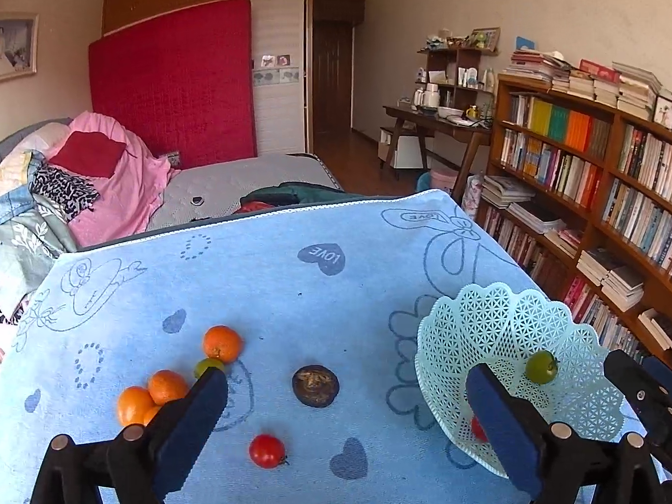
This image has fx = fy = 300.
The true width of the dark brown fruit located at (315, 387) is 4.0cm.
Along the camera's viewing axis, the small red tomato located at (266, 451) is 19.9cm out.
